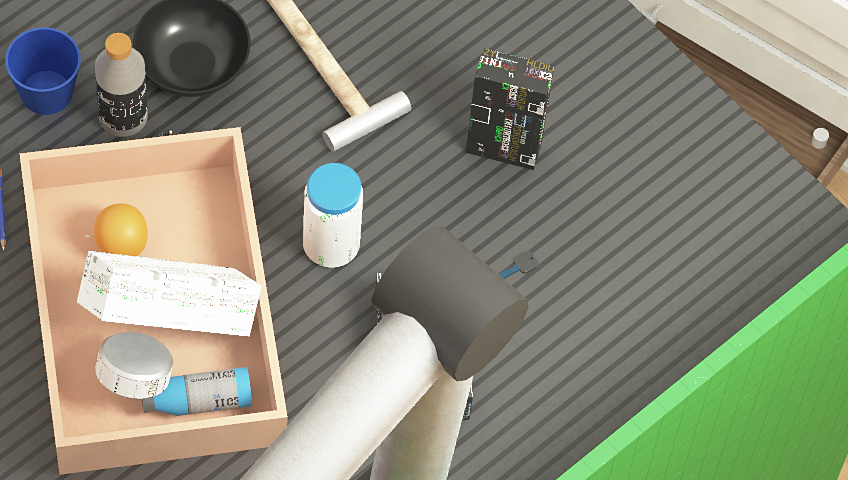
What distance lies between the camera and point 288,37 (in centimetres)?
384.7

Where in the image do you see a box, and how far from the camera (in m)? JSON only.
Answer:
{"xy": [509, 108], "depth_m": 3.667}

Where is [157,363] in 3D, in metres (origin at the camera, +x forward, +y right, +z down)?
(3.541, -0.301, 0.139)

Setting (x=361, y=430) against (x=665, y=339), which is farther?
(x=665, y=339)

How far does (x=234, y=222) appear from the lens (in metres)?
3.718

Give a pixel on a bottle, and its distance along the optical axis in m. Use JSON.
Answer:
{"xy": [121, 87], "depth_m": 3.669}

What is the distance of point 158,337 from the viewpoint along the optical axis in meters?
3.642

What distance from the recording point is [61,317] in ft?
11.967

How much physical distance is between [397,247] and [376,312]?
9.1 cm

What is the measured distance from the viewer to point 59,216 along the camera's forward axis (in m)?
3.710

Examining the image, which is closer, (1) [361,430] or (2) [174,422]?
(1) [361,430]

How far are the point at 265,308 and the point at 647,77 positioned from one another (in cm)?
59.3

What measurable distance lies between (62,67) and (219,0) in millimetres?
207

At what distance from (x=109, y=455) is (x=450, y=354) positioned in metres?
0.738

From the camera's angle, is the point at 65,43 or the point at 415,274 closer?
the point at 415,274

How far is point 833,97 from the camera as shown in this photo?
4.718 m

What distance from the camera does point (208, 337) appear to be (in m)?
3.645

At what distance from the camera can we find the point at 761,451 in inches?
150.68

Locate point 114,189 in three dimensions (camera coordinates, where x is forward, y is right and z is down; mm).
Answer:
(3731, -368, -60)
